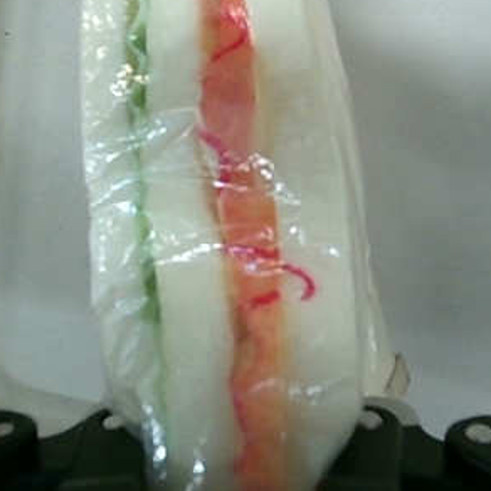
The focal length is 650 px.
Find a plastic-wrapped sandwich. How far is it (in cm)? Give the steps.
Position in the image: (234, 300)
Opposite edges: (89, 233), (361, 186)
Apparent size = sqrt((361 - 89)**2 + (233 - 186)**2) = 276 px
True size ~ 4.7 cm
Distance from the camera = focal length * true size / apparent size = 650 * 4.7 / 276 = 11.1 cm
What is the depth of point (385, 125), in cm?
22.5
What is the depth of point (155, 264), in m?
0.107
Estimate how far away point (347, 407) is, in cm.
10.6
